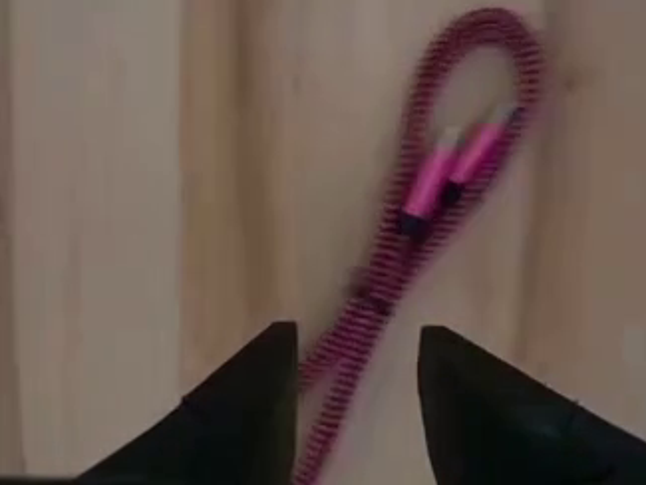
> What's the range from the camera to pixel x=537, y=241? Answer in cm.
17.8
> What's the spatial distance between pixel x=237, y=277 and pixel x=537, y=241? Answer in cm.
8.3
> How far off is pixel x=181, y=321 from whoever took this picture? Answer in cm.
17.5
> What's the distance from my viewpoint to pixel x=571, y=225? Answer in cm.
17.8
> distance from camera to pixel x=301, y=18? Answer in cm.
16.5
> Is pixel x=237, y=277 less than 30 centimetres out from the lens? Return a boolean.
True
